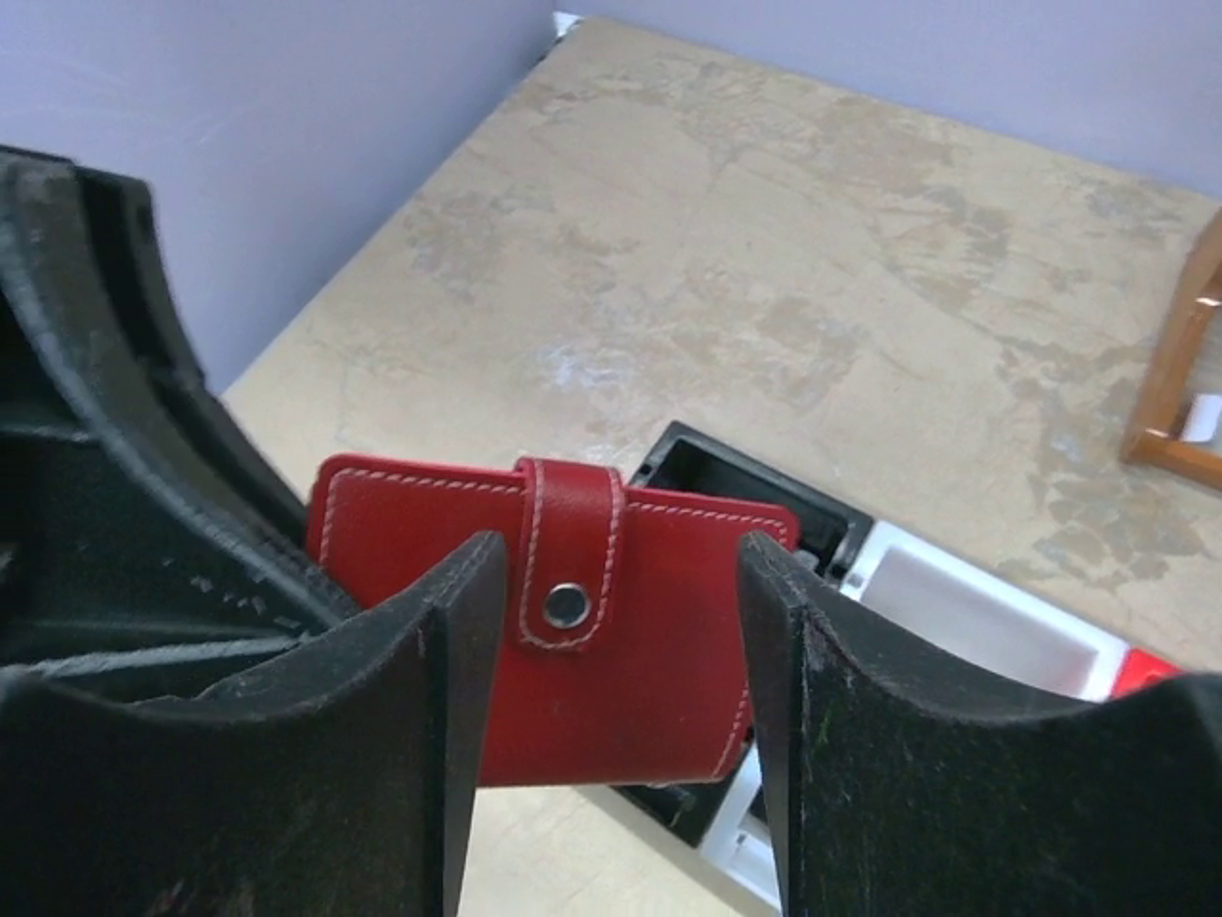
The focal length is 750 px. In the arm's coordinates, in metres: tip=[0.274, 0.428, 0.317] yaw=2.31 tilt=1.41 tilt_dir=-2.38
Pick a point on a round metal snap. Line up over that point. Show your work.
Round metal snap: at (566, 606)
Where the gripper would land: (623, 562)
Gap right in the image: about -0.013 m
Gap up in the image: about -0.008 m
Image right, in the arm's axes = (cos(yaw), sin(yaw)) = (cos(2.31), sin(2.31)) = (-0.674, 0.739)
Image up, in the arm's axes = (-sin(yaw), cos(yaw)) = (-0.739, -0.674)
Move = gap right * image right + gap up * image up = -0.013 * (-0.674, 0.739) + (-0.008) * (-0.739, -0.674) = (0.015, -0.004) m
Goal = tip + move = (0.274, 0.428) + (0.015, -0.004) = (0.289, 0.424) m
Length of the move = sqrt(0.015^2 + (-0.004)^2) = 0.016 m
Lined up already (within 0.02 m)? 0.016 < 0.02, so yes
